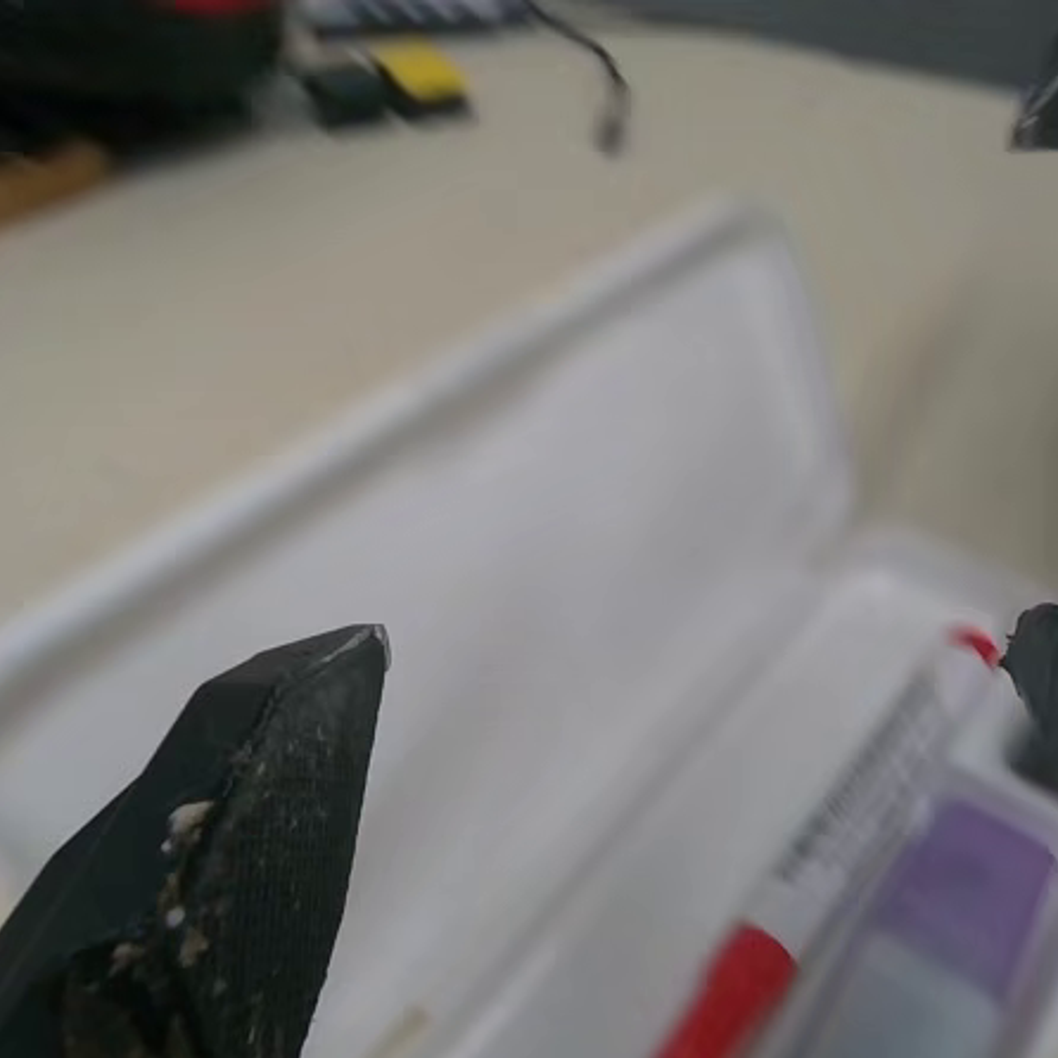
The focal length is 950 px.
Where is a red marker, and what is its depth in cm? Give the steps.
Location: (755, 966)
Edges: (790, 844), (852, 887)
Size in pixels = √((852 − 790)² + (887 − 844)²) = 75 px
Physical size ≈ 1.4 cm
Depth = focal length × physical size / size in pixels = 950 × 1.4 / 75 = 17.7 cm
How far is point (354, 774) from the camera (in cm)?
9.4
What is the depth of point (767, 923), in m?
0.175
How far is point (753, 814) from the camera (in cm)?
19.8
